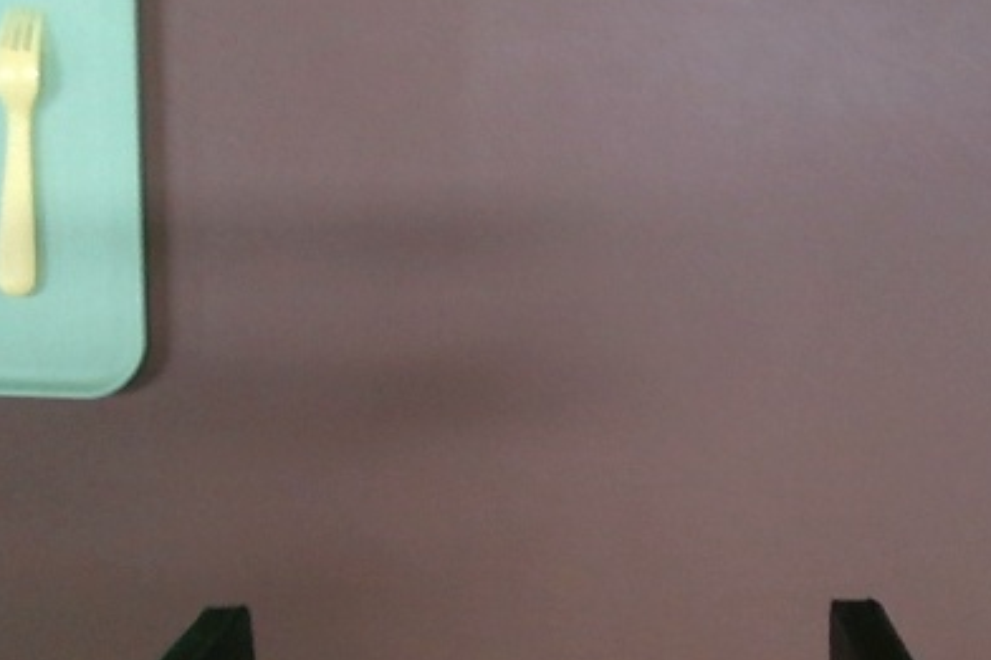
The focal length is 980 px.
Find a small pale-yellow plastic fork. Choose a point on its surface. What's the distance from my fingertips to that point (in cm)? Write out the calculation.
Where the fingertips would meet: pixel (543, 615), depth ~ 16.4 cm
Small pale-yellow plastic fork: pixel (13, 64), depth ~ 52.0 cm
Forward = object depth - fingertip depth = 52.0 - 16.4 = 35.6 cm
Right of the fingertips ~ -30.8 cm
Down from the fingertips ~ -16.4 cm
Straight-line distance = sqrt(forward**2 + right**2 + down**2) = sqrt(35.6**2 + (-30.8)**2 + (-16.4)**2) = 49.8 cm
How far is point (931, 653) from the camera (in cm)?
57.6
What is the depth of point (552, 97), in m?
0.529
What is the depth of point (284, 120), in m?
0.532
